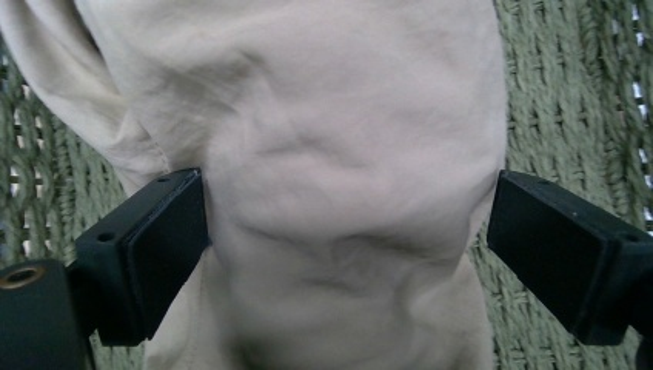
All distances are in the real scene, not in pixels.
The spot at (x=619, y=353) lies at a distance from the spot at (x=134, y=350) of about 204 millimeters.
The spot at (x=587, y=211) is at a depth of 68 millimeters.
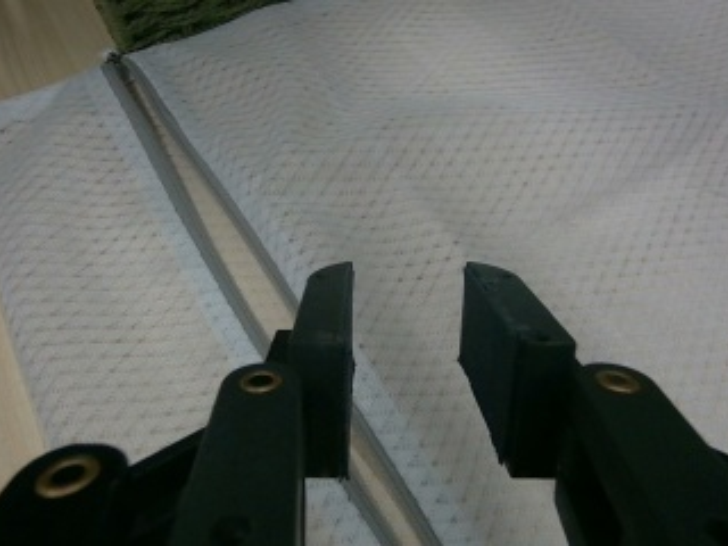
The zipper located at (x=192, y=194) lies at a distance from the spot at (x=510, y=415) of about 174 millimeters.
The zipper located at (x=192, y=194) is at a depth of 211 millimeters.
